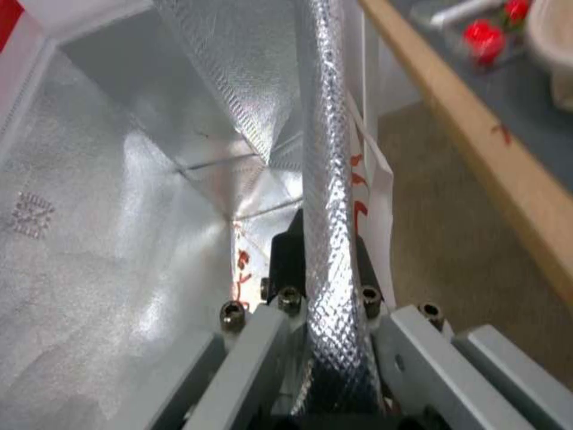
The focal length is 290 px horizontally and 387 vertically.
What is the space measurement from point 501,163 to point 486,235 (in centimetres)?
90.2

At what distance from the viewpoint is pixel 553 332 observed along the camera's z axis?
0.802 m

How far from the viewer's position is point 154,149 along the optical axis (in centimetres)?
27.1

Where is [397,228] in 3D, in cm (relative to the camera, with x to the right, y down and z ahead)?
(43.1, 3.3, 112.9)

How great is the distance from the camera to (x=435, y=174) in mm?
1216

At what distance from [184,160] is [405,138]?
4.297 ft

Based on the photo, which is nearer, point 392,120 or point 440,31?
point 440,31

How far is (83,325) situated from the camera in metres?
0.211

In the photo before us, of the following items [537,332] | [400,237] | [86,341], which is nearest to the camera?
[86,341]

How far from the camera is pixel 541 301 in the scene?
85.2 centimetres

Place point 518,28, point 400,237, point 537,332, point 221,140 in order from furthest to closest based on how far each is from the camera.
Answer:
point 400,237, point 537,332, point 518,28, point 221,140

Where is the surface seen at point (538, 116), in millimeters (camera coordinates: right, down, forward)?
(248, -75, 283)

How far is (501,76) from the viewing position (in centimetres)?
33.2

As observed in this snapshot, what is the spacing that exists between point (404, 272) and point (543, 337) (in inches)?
15.26

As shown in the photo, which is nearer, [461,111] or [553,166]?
[553,166]

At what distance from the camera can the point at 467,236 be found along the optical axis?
1.028m

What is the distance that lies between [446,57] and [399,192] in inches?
34.43

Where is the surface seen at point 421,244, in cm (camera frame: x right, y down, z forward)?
(49.4, 7.6, 106.7)

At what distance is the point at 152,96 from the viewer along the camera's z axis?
24.0 centimetres

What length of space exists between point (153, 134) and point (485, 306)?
100.2cm

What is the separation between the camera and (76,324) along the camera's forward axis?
8.15 inches

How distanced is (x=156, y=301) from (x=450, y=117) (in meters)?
0.337

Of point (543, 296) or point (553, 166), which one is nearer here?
point (553, 166)
